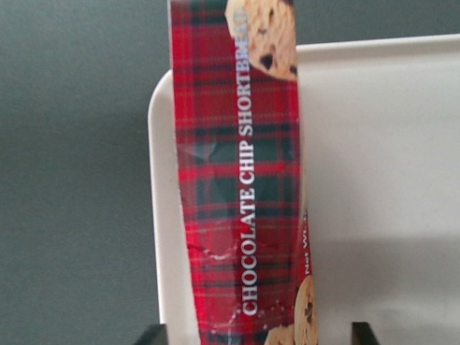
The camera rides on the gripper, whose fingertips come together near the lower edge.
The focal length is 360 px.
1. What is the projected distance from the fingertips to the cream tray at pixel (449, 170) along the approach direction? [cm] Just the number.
3.8
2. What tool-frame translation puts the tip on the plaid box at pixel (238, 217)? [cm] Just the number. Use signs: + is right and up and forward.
(-0.2, +5.9, -4.4)
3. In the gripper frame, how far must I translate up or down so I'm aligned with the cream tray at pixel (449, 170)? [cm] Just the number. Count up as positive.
+6.9
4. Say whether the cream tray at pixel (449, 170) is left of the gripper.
No.
